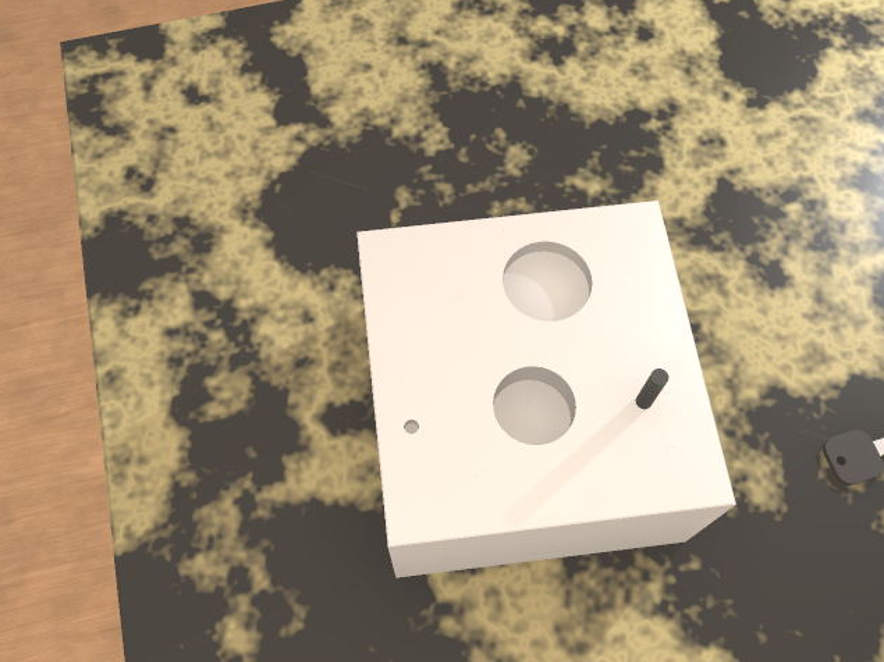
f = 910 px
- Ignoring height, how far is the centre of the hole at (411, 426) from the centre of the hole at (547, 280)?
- 76 millimeters.
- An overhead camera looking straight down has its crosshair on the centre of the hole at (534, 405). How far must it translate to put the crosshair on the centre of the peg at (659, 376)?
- 39 millimeters.
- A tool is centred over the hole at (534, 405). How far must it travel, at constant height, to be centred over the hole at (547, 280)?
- 50 millimeters.
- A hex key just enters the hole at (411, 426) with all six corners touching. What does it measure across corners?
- 5 millimeters.
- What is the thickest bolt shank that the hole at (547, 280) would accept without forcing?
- 34 millimeters.
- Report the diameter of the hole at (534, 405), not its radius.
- 29 millimeters.
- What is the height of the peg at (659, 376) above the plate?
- 25 millimeters.
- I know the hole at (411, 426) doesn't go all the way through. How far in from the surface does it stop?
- 4 millimeters.
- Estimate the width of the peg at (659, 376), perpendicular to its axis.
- 6 millimeters.
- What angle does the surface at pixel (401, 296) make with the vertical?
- 90°.
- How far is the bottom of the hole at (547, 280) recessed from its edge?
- 8 millimeters.
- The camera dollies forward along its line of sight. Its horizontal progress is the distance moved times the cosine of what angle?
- 66°.
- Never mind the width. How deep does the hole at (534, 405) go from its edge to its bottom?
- 14 millimeters.
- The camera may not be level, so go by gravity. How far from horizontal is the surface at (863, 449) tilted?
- 0°.
